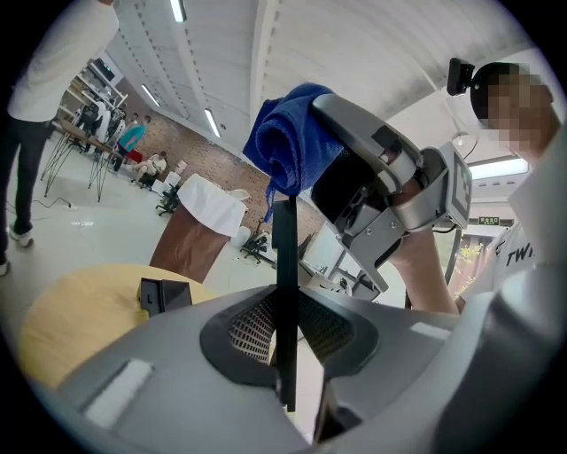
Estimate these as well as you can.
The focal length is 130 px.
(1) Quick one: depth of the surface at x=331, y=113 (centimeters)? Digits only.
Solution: 10.3
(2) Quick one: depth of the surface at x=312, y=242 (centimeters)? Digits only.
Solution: 457.4
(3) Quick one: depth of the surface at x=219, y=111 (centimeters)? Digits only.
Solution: 272.6
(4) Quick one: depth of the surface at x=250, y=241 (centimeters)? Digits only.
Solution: 365.6
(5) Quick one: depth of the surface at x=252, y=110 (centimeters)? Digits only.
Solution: 210.4
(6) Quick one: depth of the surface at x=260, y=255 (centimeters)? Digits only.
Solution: 372.3
